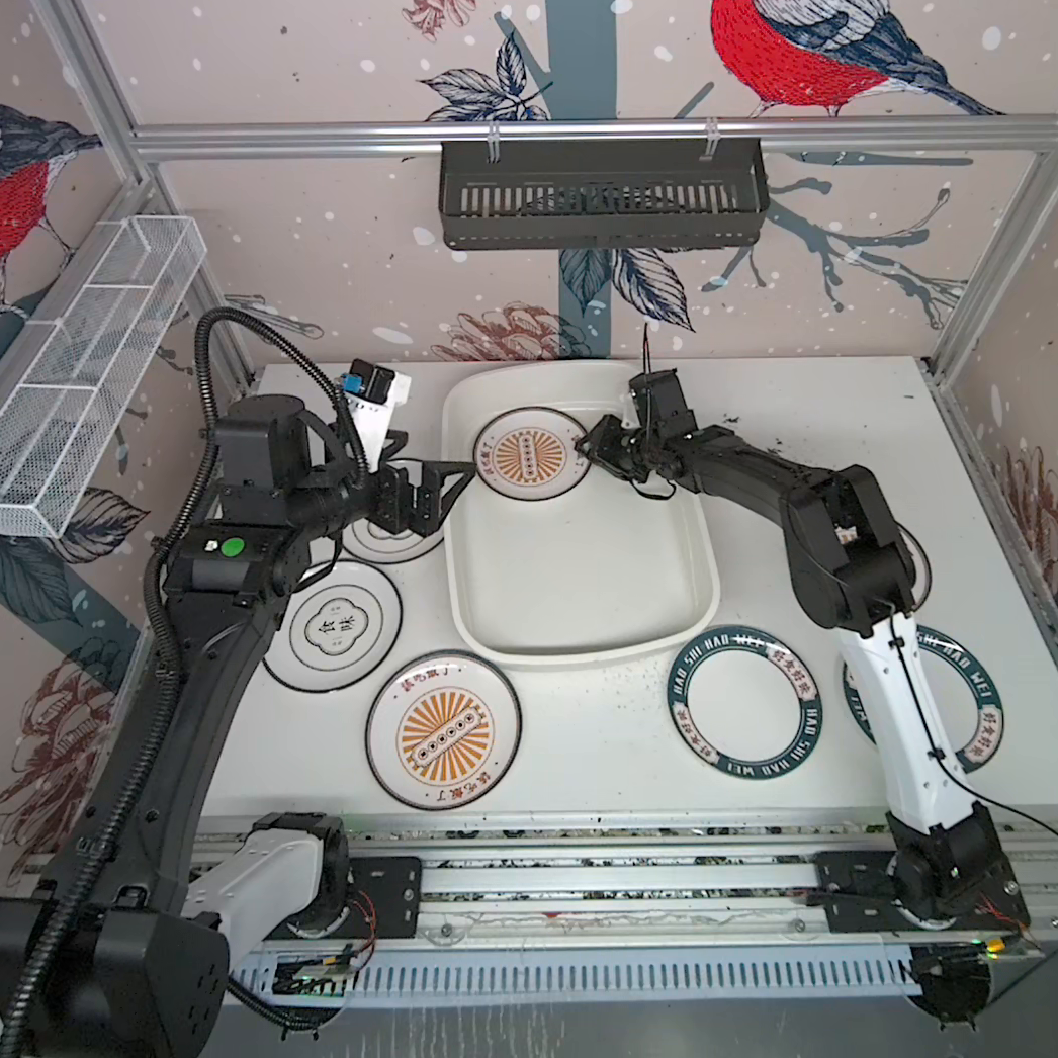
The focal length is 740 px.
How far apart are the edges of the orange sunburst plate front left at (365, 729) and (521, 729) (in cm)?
18.2
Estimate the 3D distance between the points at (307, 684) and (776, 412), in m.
0.790
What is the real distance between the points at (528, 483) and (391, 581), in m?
0.240
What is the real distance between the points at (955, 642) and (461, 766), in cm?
61.6
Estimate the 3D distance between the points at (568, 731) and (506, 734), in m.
0.073
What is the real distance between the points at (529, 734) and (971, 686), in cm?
53.2
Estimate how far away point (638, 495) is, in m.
0.973
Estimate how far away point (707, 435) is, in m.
0.866
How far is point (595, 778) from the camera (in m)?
0.818
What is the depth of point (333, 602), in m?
0.962
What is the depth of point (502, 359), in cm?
126.8
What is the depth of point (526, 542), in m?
1.010
